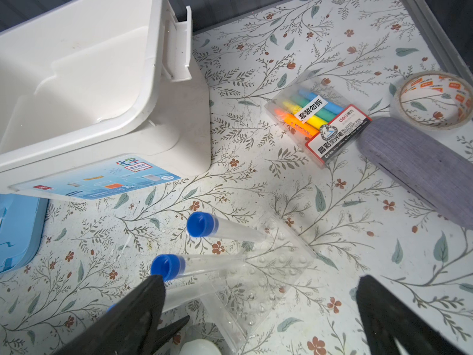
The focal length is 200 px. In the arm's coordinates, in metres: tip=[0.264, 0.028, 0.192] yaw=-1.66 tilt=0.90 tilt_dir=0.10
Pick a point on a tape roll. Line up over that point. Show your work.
Tape roll: pixel (435, 99)
Spot straight below the gripper: (291, 272)
Offset right in the image ≈ 0.220 m
Offset up in the image ≈ 0.211 m
Image right, in the arm's axes = (cos(yaw), sin(yaw)) = (cos(-1.66), sin(-1.66)) = (-0.089, -0.996)
Image up, in the arm's axes = (-sin(yaw), cos(yaw)) = (0.996, -0.089)
Move = offset right · image right + offset up · image up = 0.220 · (-0.089, -0.996) + 0.211 · (0.996, -0.089) = (0.191, -0.238) m
Goal = tip + move = (0.264, 0.028) + (0.191, -0.238) = (0.455, -0.210) m
Distance to move = √(0.191² + (-0.238)²) = 0.305 m
Lined up before moving (within 0.02 m)? 0.305 ≥ 0.02, so no
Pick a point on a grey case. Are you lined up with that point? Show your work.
Grey case: pixel (437, 175)
Spot straight below the gripper: (291, 272)
Offset right in the image ≈ 0.170 m
Offset up in the image ≈ 0.091 m
Image right, in the arm's axes = (cos(yaw), sin(yaw)) = (cos(-1.66), sin(-1.66)) = (-0.089, -0.996)
Image up, in the arm's axes = (-sin(yaw), cos(yaw)) = (0.996, -0.089)
Move = offset right · image right + offset up · image up = 0.170 · (-0.089, -0.996) + 0.091 · (0.996, -0.089) = (0.076, -0.177) m
Goal = tip + move = (0.264, 0.028) + (0.076, -0.177) = (0.340, -0.149) m
Distance to move = √(0.076² + (-0.177)²) = 0.193 m
Lined up (within 0.02 m)? 0.193 ≥ 0.02, so no
